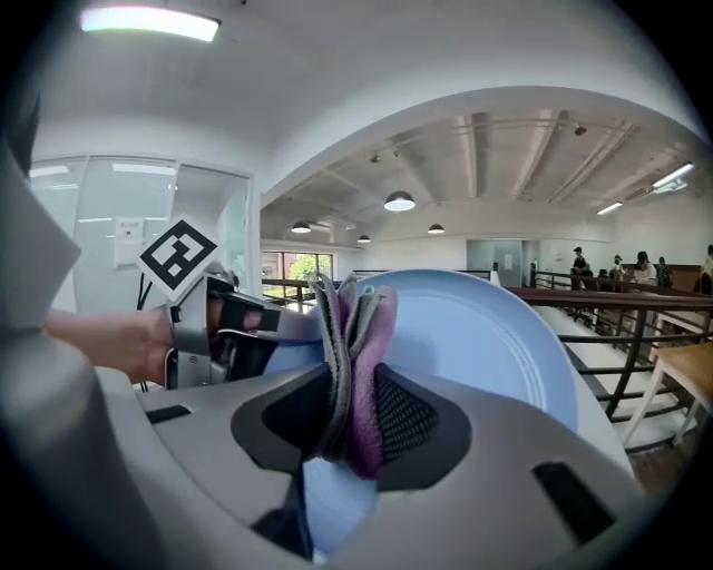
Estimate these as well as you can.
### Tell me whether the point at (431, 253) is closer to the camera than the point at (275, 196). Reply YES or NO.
NO

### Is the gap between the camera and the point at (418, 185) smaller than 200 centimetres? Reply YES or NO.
NO

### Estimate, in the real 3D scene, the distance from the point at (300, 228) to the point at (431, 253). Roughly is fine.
496 centimetres

